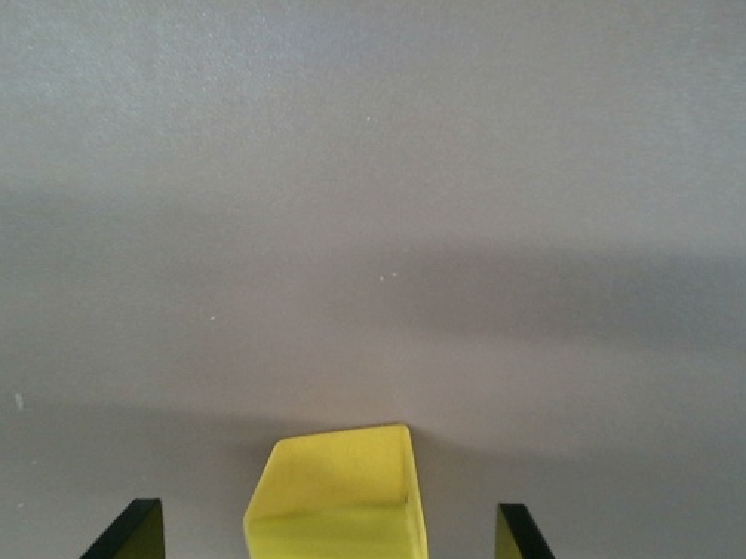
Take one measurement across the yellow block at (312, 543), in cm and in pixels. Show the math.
Physical size ≈ 5.1 cm
Opposite edges: (250, 551), (424, 529)
Apparent size = sqrt((424 - 250)^2 + (551 - 529)^2) = 175 px
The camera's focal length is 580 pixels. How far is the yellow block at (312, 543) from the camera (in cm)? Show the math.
Depth = focal length * physical size / apparent size = 580 * 5.1 / 175 = 16.9 cm
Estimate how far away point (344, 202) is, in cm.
18.8
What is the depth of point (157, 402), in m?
0.210
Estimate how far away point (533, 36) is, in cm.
17.3
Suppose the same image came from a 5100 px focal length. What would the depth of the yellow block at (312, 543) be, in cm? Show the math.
Depth = focal length * physical size / apparent size = 5100 * 5.1 / 175 = 148.6 cm
